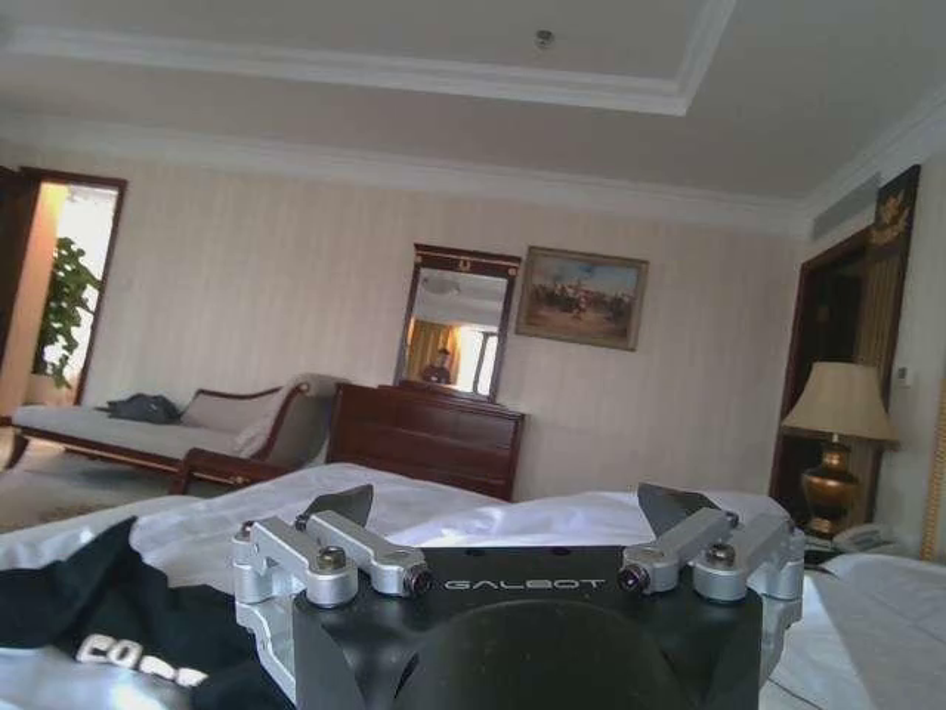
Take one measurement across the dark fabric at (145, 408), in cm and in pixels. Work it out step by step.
Physical span ≈ 44.3 cm
Opposite edges: (107, 405), (179, 411)
Span in the image = √((179 − 107)² + (411 − 405)²) = 72 px
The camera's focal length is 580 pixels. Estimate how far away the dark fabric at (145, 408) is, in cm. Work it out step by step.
Depth = focal length × physical span ÷ span in the image = 580 × 44.3 ÷ 72 = 356.9 cm
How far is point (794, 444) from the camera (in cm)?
328.8
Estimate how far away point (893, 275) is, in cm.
245.6
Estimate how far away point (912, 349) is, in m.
2.259
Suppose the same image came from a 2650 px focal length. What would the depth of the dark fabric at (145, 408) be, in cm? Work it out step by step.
Depth = focal length × physical span ÷ span in the image = 2650 × 44.3 ÷ 72 = 1630.5 cm
